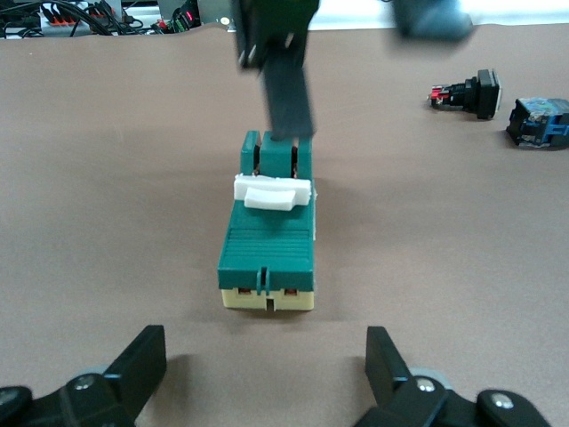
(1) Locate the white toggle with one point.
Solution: (272, 192)
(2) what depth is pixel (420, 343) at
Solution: 0.152 meters.
